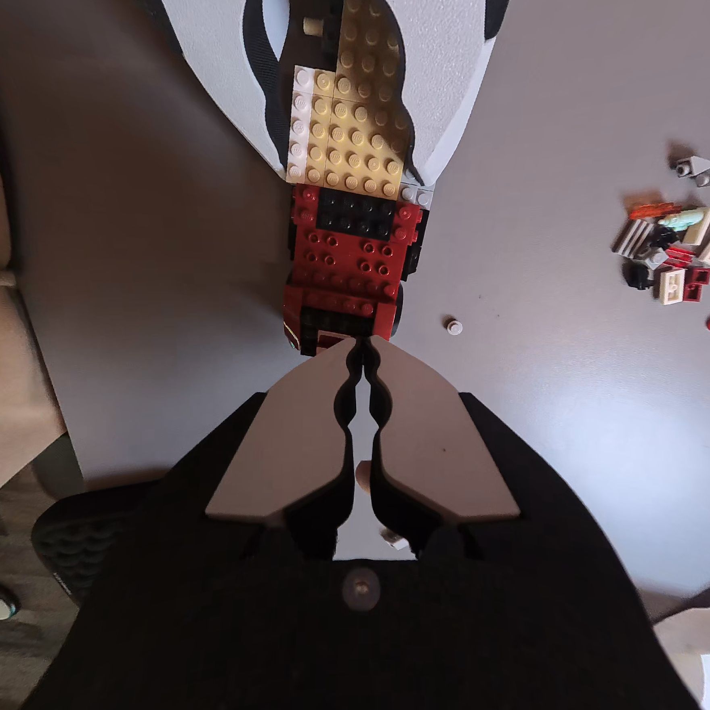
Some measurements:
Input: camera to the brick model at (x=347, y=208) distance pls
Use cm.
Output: 13.7 cm.
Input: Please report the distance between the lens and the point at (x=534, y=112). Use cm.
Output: 14.1 cm.
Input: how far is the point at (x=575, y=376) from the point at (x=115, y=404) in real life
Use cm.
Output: 28.1 cm.
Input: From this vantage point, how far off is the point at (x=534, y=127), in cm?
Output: 14.3 cm.
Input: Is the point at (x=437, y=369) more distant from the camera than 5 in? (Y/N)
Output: Y.
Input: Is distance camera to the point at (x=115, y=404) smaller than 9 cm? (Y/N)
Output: N.
